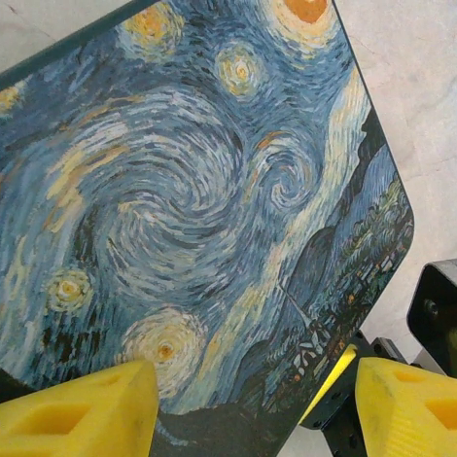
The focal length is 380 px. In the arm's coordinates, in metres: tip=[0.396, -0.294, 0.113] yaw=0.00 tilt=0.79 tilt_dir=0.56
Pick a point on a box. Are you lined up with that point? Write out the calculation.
Box: pixel (190, 194)
Where the gripper would land if lowered straight down: (215, 358)
Gap right in the picture ≈ -0.009 m
Gap up in the picture ≈ 0.045 m
Picture right, in the arm's axes = (cos(yaw), sin(yaw)) = (cos(0.00), sin(0.00)) = (1.000, 0.000)
Picture up, in the arm's axes = (-sin(yaw), cos(yaw)) = (0.000, 1.000)
Move = gap right × picture right + gap up × picture up = -0.009 × (1.000, 0.000) + 0.045 × (0.000, 1.000) = (-0.009, 0.045) m
Goal = tip + move = (0.396, -0.294) + (-0.009, 0.045) = (0.387, -0.249) m
Distance to move = √((-0.009)² + 0.045²) = 0.046 m
Lined up (within 0.02 m)? 0.046 ≥ 0.02, so no
